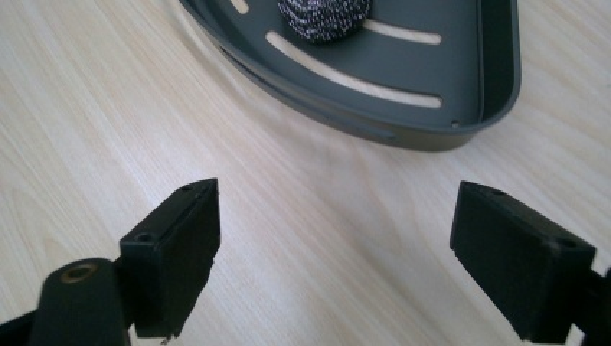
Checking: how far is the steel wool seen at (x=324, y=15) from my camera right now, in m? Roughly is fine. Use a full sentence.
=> From the lens, the steel wool seen at (x=324, y=15) is about 0.17 m away.
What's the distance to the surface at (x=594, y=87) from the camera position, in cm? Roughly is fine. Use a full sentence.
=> The surface at (x=594, y=87) is at a depth of 18 cm.
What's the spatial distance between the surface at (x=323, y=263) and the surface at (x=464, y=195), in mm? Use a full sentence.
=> A straight line from the surface at (x=323, y=263) to the surface at (x=464, y=195) would be 106 mm long.
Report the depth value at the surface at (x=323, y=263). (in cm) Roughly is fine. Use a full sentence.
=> The range from the camera to the surface at (x=323, y=263) is 18 cm.
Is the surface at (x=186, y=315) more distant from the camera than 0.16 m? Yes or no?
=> No.
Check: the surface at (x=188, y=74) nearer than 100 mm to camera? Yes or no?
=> No.
